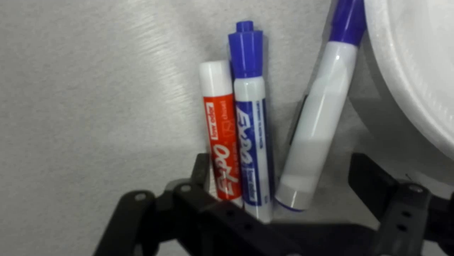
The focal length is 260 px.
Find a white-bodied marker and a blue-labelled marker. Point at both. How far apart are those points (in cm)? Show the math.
White-bodied marker: at (321, 107), depth ≈ 13.7 cm
Blue-labelled marker: at (251, 142), depth ≈ 14.5 cm
Gap across the image ≈ 4.1 cm
Depth gap = 14.5 − 13.7 = 0.8 cm
Straight-line distance = √(gap across the image² + depth gap²) = √(4.1² + 0.8²) = 4.2 cm
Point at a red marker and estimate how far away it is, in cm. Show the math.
Position in the image: (221, 142)
Opposite edges: (208, 135), (236, 132)
Size in pixels = √((236 − 208)² + (135 − 132)²) = 28 px
Physical size ≈ 1.6 cm
Distance from the camera = focal length × physical size / size in pixels = 260 × 1.6 / 28 = 14.9 cm
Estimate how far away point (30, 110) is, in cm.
17.9
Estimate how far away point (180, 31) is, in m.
0.151
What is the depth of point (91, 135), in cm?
17.9
